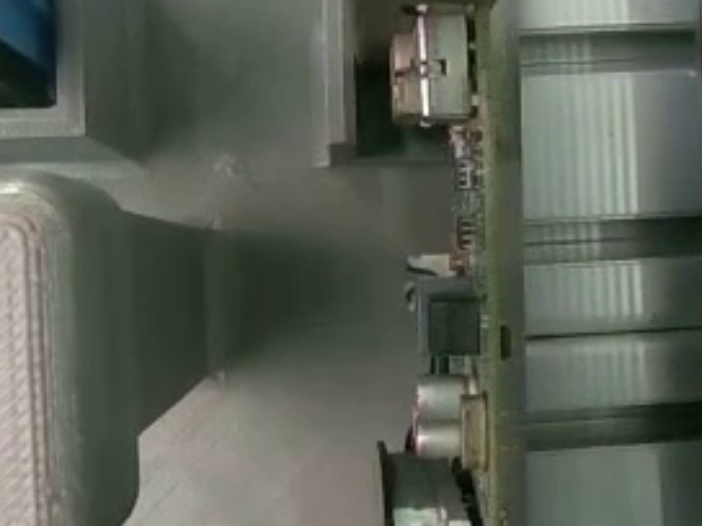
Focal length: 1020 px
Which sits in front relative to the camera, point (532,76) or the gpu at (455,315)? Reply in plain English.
Pretty sure it's the gpu at (455,315).
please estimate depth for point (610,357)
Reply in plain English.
The camera is 21.5 centimeters from point (610,357).
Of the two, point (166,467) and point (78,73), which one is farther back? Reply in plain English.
point (166,467)
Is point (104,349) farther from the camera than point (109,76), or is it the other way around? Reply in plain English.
It's point (109,76).
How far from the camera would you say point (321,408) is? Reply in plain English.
21.1 centimeters or so.
